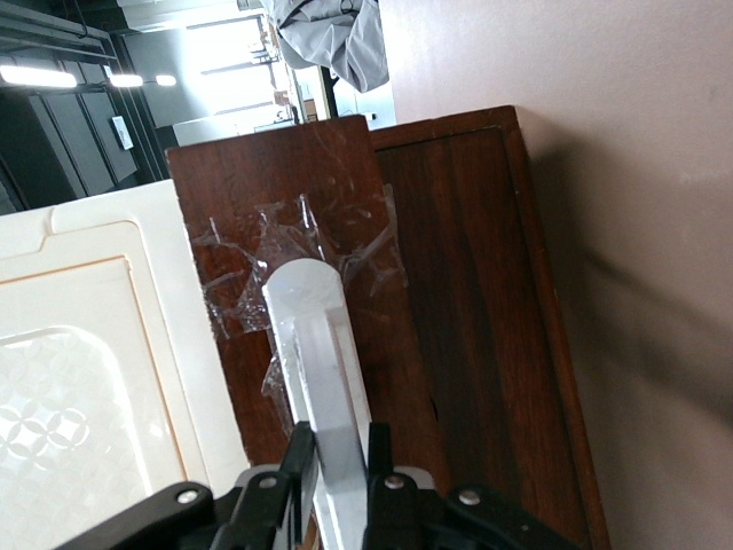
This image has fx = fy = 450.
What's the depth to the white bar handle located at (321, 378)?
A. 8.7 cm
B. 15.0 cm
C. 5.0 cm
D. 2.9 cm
B. 15.0 cm
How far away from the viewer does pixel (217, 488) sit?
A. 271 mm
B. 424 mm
A. 271 mm
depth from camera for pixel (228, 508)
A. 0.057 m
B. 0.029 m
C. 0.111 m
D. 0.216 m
C. 0.111 m
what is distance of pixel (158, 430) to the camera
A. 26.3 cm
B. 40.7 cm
A. 26.3 cm
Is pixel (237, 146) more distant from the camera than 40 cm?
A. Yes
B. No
B. No
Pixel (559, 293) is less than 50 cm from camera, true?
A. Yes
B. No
A. Yes
